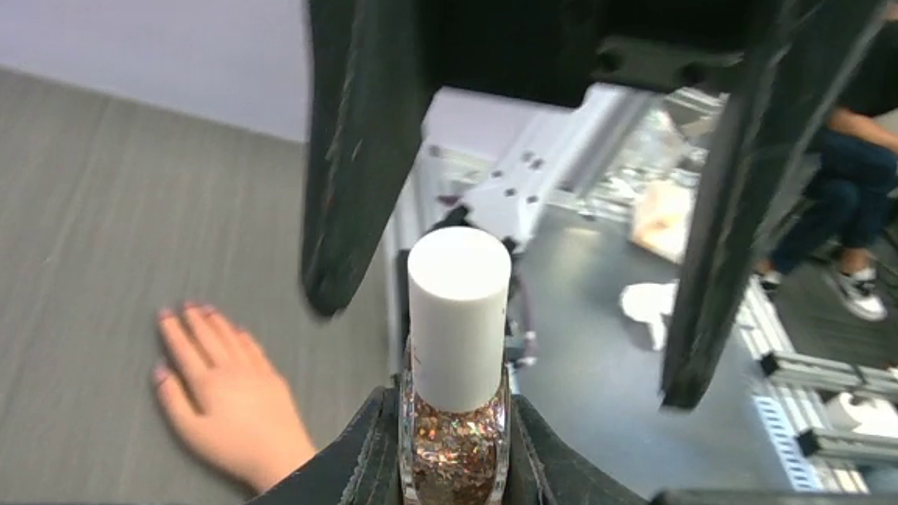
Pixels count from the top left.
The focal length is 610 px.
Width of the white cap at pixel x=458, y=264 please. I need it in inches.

0.6in

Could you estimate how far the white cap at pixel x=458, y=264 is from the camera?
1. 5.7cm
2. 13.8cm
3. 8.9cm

3

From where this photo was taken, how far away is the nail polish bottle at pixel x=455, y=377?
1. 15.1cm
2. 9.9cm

2

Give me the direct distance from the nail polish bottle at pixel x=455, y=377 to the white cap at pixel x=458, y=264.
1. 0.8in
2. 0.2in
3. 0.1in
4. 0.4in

1

